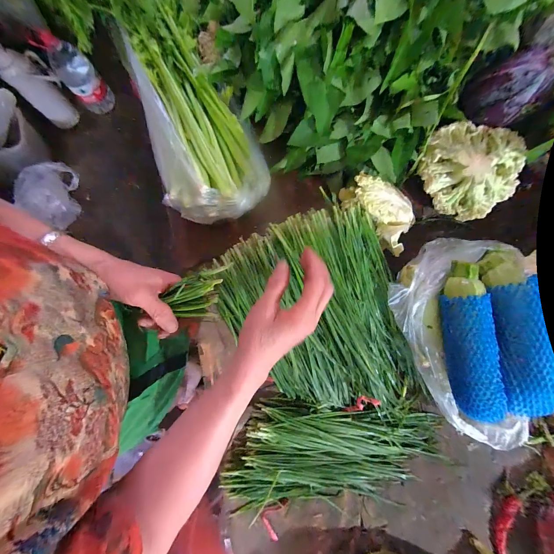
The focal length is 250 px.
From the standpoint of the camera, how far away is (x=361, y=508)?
0.419 meters

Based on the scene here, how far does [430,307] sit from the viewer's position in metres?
0.393

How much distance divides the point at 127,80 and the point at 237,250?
1525mm

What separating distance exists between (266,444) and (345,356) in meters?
0.186

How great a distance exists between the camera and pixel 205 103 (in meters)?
0.404

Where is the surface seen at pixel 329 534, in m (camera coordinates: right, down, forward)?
(0.085, 0.422, 0.417)

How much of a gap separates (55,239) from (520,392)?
2.041 ft

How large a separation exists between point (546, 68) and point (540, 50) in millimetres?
27

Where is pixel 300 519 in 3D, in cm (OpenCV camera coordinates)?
(3.8, 38.9, 40.9)

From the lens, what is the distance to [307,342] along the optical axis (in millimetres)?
389

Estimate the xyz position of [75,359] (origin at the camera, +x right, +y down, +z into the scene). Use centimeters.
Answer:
(-17.6, 7.2, 22.1)

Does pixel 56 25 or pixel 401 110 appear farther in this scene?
pixel 56 25

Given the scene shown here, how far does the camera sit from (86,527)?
20.6 centimetres

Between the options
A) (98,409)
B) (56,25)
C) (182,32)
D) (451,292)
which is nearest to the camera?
(98,409)

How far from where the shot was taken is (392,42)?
1.035 feet

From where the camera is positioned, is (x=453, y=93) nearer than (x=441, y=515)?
Yes

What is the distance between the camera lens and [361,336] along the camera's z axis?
0.394 meters

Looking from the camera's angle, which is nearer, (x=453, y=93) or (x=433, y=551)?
(x=453, y=93)

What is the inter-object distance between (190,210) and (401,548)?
25.39 inches

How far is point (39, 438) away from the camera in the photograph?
0.175 metres

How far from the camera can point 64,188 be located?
4.016 ft

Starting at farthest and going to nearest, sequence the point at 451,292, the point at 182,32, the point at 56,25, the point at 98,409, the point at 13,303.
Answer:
the point at 56,25
the point at 182,32
the point at 451,292
the point at 98,409
the point at 13,303

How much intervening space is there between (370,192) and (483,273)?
0.202m
